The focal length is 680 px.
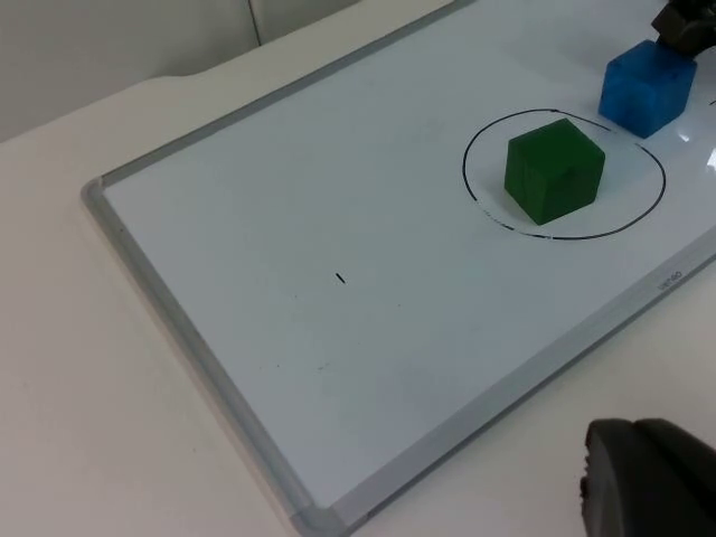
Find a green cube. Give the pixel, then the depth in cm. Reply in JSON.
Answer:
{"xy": [554, 170], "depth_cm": 48.2}

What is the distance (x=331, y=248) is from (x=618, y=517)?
43.6 cm

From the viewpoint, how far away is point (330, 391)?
445 millimetres

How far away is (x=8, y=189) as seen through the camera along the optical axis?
622 mm

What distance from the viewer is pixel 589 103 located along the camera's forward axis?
23.70 inches

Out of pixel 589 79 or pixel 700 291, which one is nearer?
pixel 700 291

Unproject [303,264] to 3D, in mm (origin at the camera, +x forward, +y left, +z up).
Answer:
(519, 44, 12)

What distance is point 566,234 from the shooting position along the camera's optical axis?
50.8cm

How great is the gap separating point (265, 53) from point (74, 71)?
0.621 feet

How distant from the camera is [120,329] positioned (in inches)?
19.74

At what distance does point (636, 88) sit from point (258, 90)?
0.347 m

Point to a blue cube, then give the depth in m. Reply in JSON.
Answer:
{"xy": [648, 88], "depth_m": 0.538}

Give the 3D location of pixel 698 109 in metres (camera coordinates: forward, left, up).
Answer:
(0.582, -0.283, 0.144)

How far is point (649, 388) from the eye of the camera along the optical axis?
1.392 ft

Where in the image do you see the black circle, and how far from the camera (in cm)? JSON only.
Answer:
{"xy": [571, 235], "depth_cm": 50.7}

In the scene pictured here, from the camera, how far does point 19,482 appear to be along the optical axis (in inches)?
16.93

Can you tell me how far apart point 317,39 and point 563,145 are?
34.2 cm

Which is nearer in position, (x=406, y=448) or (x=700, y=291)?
(x=406, y=448)

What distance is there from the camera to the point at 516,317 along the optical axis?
1.529ft

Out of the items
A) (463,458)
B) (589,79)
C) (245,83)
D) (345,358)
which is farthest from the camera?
(245,83)
